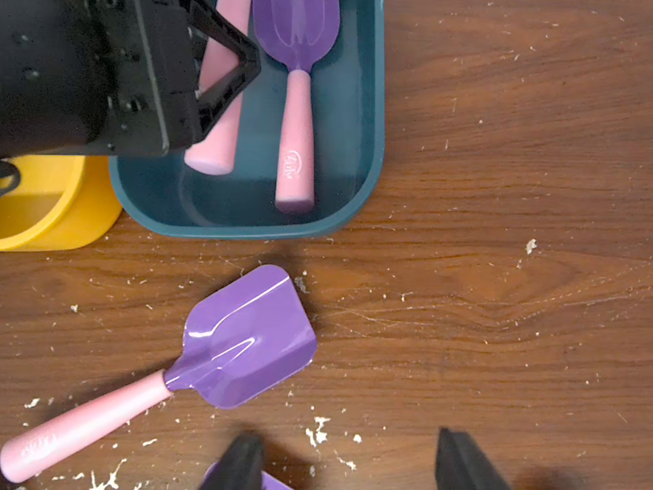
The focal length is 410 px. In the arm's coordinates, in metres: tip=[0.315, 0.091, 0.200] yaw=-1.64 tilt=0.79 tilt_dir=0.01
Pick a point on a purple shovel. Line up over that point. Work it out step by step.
Purple shovel: pixel (251, 342)
Spot straight below the gripper: (355, 403)
Offset right in the picture ≈ -0.068 m
Offset up in the picture ≈ 0.034 m
Picture right, in the arm's axes = (cos(yaw), sin(yaw)) = (cos(-1.64), sin(-1.64)) = (-0.069, -0.998)
Picture up, in the arm's axes = (-sin(yaw), cos(yaw)) = (0.998, -0.069)
Move = offset right × picture right + offset up × picture up = -0.068 × (-0.069, -0.998) + 0.034 × (0.998, -0.069) = (0.039, 0.066) m
Target = tip + move = (0.315, 0.091) + (0.039, 0.066) = (0.354, 0.157) m
Distance to move = √(0.039² + 0.066²) = 0.077 m
Lined up already (within 0.02 m)? 0.077 ≥ 0.02, so no
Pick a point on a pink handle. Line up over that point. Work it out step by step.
Pink handle: pixel (48, 443)
Spot straight below the gripper: (355, 403)
Offset right in the picture ≈ -0.193 m
Offset up in the picture ≈ -0.024 m
Picture right, in the arm's axes = (cos(yaw), sin(yaw)) = (cos(-1.64), sin(-1.64)) = (-0.069, -0.998)
Picture up, in the arm's axes = (-sin(yaw), cos(yaw)) = (0.998, -0.069)
Move = offset right × picture right + offset up × picture up = -0.193 × (-0.069, -0.998) + (-0.024) × (0.998, -0.069) = (-0.011, 0.194) m
Target = tip + move = (0.315, 0.091) + (-0.011, 0.194) = (0.304, 0.285) m
Distance to move = √((-0.011)² + 0.194²) = 0.194 m
Lined up already (within 0.02 m)? 0.194 ≥ 0.02, so no
